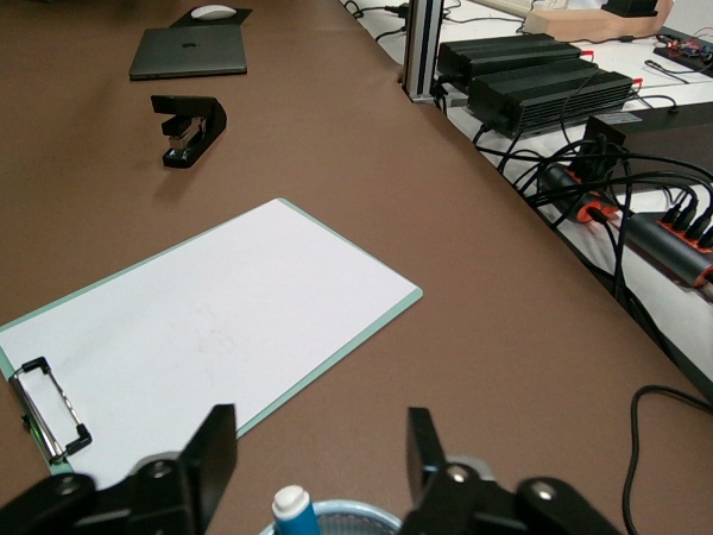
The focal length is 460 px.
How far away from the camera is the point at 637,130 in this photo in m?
0.545

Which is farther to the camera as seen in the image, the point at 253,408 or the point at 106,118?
the point at 106,118

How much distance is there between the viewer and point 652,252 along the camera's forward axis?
48.2 cm

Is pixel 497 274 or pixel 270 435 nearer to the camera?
pixel 270 435

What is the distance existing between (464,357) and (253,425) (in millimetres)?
173

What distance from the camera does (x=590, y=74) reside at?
759mm

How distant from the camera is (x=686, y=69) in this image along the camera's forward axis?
97.3 centimetres

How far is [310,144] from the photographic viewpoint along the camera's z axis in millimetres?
650

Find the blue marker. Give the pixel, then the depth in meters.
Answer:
[295,517], 0.171 meters

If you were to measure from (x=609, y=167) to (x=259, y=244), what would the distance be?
0.396 m

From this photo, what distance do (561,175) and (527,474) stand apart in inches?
15.14

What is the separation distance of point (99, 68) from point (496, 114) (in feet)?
2.454

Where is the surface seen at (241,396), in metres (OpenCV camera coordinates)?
(-0.085, 0.096, 0.342)

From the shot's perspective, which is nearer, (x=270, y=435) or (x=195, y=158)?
(x=270, y=435)

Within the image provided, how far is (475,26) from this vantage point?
120.0 centimetres

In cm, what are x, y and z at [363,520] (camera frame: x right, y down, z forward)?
(0.3, 10.7, 19.5)

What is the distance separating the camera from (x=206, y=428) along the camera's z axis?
137mm

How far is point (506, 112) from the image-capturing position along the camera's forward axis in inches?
26.99
